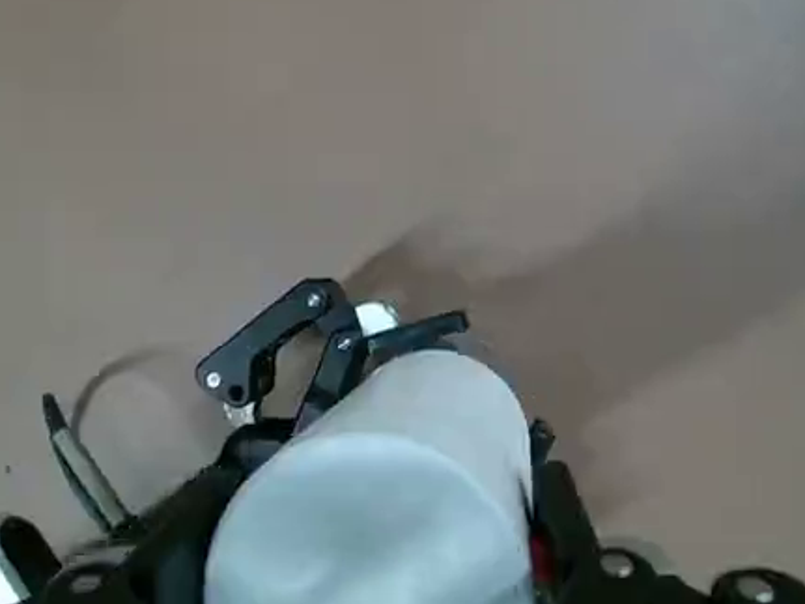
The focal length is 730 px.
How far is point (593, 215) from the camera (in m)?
0.292
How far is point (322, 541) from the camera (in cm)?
11.6
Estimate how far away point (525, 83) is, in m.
0.295
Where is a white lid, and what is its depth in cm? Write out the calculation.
Position in the image: (372, 505)
Edge pixels: (225, 512), (527, 512)
Apparent size = 527 − 225 = 302 px
True size ≈ 5.0 cm
Distance = focal length × true size / apparent size = 730 × 5.0 / 302 = 12.1 cm
